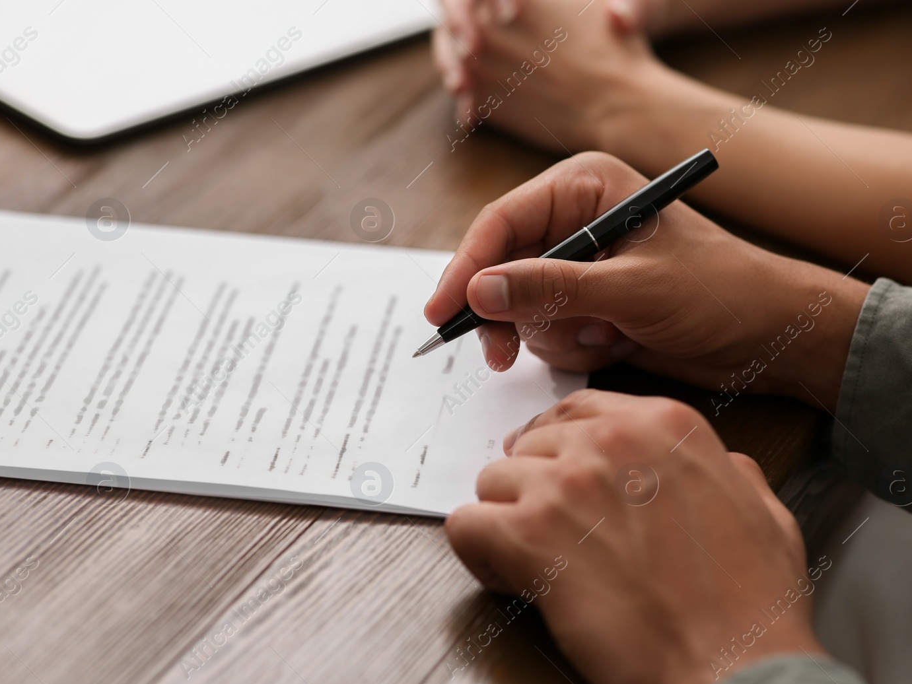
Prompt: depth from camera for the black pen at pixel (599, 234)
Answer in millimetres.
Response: Close to 372 mm.

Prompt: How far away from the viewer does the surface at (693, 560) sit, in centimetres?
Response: Somewhere near 31.3 cm.

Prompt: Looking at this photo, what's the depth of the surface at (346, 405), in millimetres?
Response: Estimated at 370 mm.

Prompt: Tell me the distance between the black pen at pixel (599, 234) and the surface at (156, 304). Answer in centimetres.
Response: Approximately 18.6 cm.

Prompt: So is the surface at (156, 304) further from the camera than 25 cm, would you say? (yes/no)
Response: Yes.

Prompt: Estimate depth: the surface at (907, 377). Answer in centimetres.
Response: The surface at (907, 377) sits about 37.5 cm away.

